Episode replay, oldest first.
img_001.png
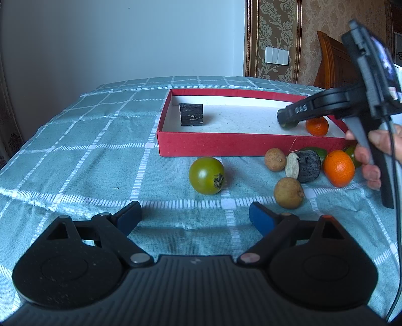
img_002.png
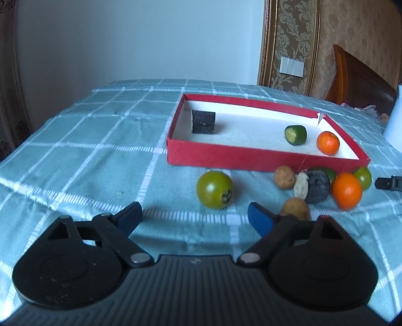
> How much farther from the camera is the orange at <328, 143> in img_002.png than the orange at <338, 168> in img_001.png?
91 mm
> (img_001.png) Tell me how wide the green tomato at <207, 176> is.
32 mm
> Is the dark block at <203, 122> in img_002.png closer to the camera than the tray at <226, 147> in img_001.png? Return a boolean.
false
